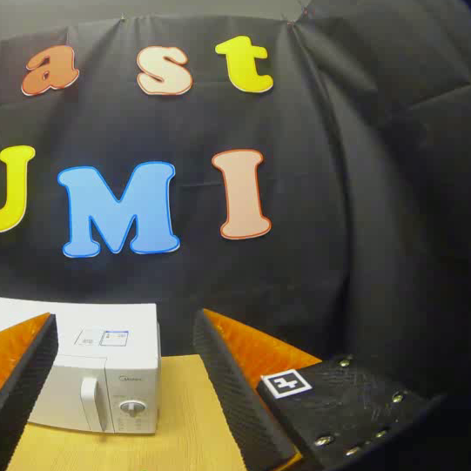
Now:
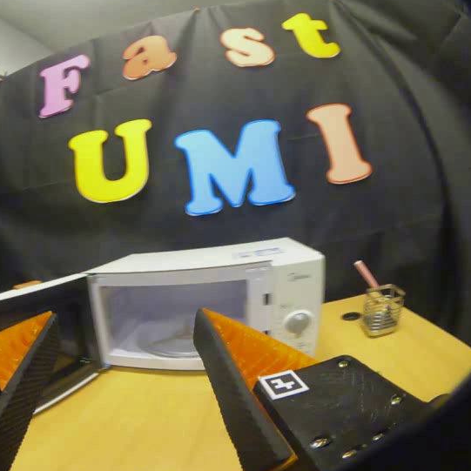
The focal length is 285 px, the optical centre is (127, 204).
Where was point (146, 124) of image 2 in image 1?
[30, 152]
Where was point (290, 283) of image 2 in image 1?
[121, 382]
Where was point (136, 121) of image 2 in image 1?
[20, 147]
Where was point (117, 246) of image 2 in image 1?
out of view
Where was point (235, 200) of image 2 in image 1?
[114, 246]
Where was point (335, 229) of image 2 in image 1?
[219, 285]
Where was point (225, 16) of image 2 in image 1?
[151, 30]
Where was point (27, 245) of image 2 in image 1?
out of view
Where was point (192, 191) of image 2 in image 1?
[71, 232]
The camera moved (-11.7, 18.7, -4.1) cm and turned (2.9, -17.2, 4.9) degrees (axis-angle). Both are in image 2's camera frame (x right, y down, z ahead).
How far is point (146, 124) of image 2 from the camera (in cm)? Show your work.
Same point in image 1: (30, 152)
Lens distortion: too large to triangulate
Estimated depth ~ 95.8 cm
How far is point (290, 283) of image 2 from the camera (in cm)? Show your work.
Same point in image 1: (121, 382)
Lens distortion: too large to triangulate
Estimated depth ~ 34.5 cm
